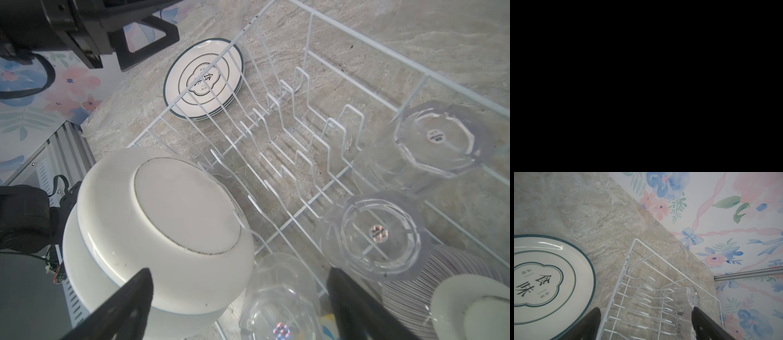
Compute the lateral displacement of the green-rimmed plate seen at (550,280) from the center of the fingertips. (Unit: cm)
Answer:
18.5 to the left
In the approach direction, what's the distance between the fingertips and the green-rimmed plate seen at (550,280)? (Unit: cm) Digits only.
Answer:
8.6
